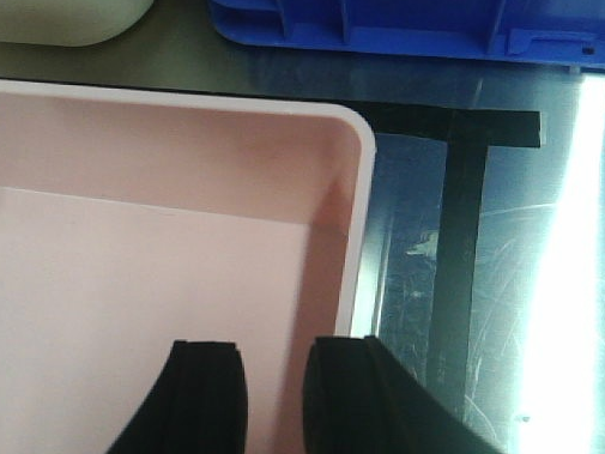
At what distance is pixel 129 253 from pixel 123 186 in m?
0.034

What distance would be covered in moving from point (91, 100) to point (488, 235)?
0.180 meters

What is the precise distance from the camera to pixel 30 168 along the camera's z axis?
0.900ft

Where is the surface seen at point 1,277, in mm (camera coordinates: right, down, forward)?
(-150, 25, 291)

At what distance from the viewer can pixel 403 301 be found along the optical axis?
268 mm

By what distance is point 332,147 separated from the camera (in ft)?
0.660

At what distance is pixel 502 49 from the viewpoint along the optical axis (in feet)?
0.964

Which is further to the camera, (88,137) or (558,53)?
(558,53)

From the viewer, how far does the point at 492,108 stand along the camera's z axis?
29.6 centimetres

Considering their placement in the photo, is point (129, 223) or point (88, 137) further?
point (129, 223)

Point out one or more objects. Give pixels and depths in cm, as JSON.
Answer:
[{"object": "shelf", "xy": [467, 185], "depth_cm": 28.4}]

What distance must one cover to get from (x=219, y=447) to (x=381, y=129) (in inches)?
9.41

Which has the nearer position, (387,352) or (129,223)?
(387,352)

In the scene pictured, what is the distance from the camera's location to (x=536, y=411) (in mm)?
249

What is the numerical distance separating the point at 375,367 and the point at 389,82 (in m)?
0.234

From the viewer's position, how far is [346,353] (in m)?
0.098

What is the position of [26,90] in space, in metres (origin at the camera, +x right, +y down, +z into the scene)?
(-0.096, -0.048, 0.203)

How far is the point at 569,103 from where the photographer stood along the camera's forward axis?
0.292 m
